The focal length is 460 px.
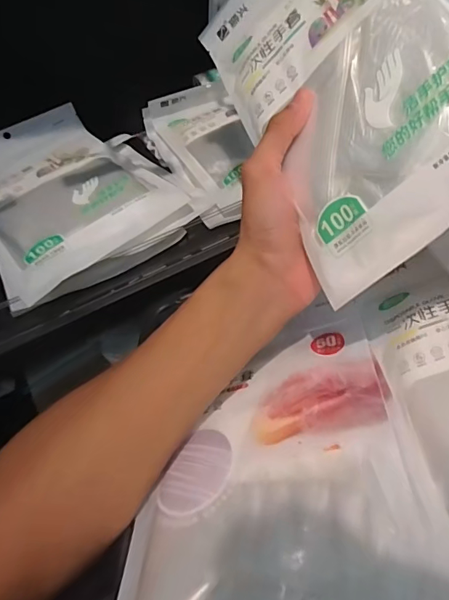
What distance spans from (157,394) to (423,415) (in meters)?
0.163

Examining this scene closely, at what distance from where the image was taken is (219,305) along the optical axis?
30.2cm

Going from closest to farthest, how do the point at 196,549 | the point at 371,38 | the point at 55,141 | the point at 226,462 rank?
the point at 371,38 → the point at 196,549 → the point at 226,462 → the point at 55,141

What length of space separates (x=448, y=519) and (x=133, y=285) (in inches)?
11.81

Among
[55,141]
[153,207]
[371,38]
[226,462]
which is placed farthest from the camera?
[55,141]

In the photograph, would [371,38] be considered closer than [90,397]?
Yes

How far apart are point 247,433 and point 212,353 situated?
2.39 inches

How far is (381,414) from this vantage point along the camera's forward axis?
30.5cm

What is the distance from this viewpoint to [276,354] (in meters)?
0.368

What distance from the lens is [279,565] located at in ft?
0.859

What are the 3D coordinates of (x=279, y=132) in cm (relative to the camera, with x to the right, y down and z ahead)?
(3.6, -10.9, 28.3)

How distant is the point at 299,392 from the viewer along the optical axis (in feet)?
1.085

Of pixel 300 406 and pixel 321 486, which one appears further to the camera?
pixel 300 406

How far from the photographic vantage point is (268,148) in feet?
0.929

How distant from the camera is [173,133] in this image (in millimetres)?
557

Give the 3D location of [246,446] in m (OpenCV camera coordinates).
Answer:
(0.016, 0.087, 0.317)

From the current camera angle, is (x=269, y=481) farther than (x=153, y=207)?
No

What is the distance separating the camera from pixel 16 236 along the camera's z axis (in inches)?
17.12

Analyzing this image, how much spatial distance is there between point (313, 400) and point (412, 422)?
0.063 meters

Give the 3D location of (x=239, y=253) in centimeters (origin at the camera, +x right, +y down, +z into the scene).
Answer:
(1.1, -3.2, 29.7)

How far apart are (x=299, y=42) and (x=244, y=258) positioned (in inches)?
6.07

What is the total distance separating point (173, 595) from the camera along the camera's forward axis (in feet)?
0.901

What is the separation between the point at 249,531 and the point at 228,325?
4.24 inches
